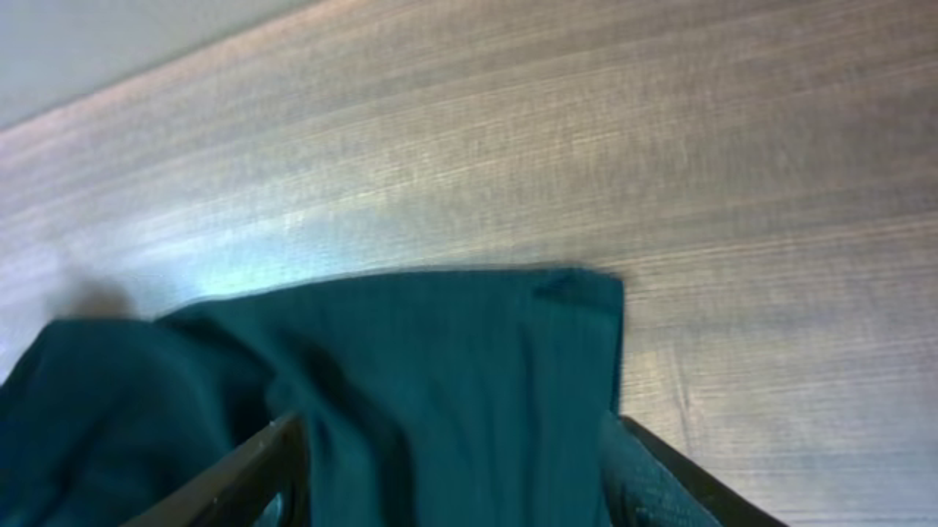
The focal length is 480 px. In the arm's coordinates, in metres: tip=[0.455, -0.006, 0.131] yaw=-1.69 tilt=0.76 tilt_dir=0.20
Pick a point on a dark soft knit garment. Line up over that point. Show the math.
Dark soft knit garment: pixel (444, 371)
Where the gripper would land: (550, 418)
Error right in the picture ≈ -0.053 m
Error up in the picture ≈ 0.023 m
Picture right, in the arm's axes = (cos(yaw), sin(yaw)) = (cos(-1.69), sin(-1.69)) = (-0.119, -0.993)
Picture up, in the arm's axes = (-sin(yaw), cos(yaw)) = (0.993, -0.119)
Move = error right * picture right + error up * picture up = -0.053 * (-0.119, -0.993) + 0.023 * (0.993, -0.119) = (0.029, 0.050) m
Target = tip + move = (0.455, -0.006) + (0.029, 0.050) = (0.484, 0.044) m
Distance to move = sqrt(0.029^2 + 0.050^2) = 0.058 m
Lined up before moving (within 0.02 m)? 0.058 >= 0.02, so no
